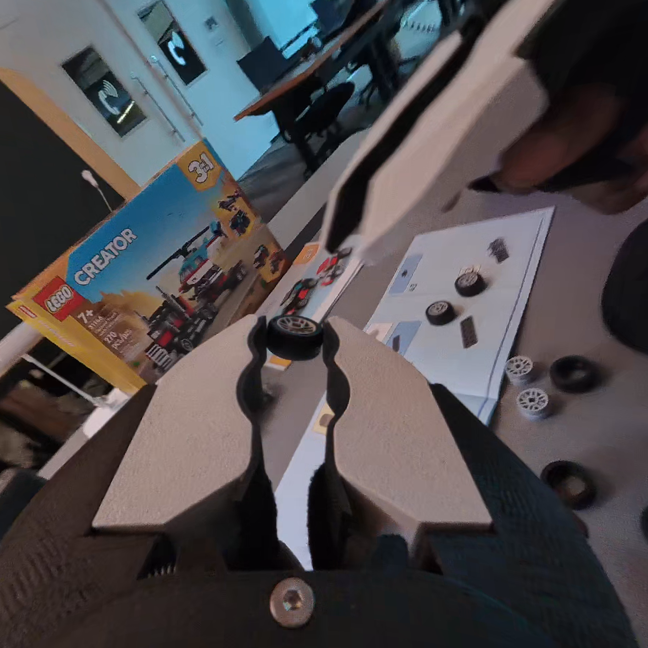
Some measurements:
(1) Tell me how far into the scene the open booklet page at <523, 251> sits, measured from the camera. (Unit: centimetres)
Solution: 31.4
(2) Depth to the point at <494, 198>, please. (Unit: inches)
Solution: 15.3
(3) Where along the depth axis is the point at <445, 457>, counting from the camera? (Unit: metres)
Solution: 0.075
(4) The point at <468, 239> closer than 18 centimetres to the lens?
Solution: no
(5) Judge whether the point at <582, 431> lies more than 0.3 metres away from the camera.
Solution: no
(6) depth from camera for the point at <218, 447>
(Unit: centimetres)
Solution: 7.3
